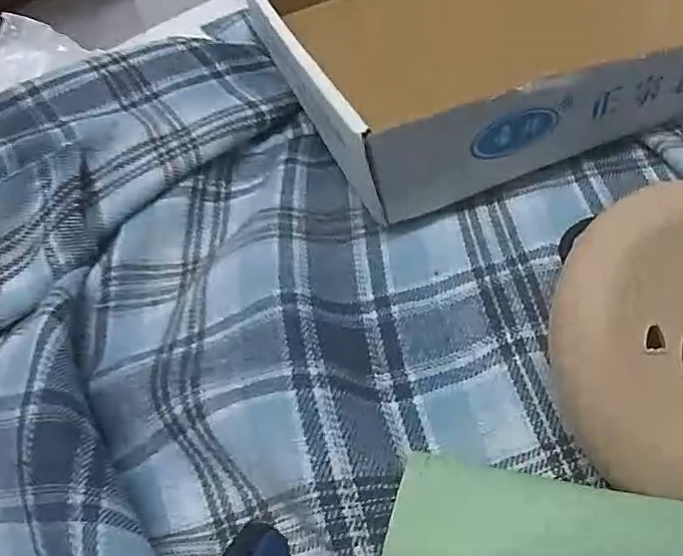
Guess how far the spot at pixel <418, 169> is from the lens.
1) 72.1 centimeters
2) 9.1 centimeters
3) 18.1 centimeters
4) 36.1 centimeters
3) 18.1 centimeters
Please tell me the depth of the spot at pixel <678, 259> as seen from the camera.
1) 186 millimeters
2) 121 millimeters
2) 121 millimeters
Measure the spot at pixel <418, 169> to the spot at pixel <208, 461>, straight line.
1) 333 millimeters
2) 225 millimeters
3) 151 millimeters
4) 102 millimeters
4) 102 millimeters
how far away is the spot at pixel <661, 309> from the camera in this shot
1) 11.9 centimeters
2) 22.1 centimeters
1) 11.9 centimeters
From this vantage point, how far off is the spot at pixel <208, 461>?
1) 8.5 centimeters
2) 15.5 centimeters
2) 15.5 centimeters
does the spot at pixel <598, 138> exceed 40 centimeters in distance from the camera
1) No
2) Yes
1) No
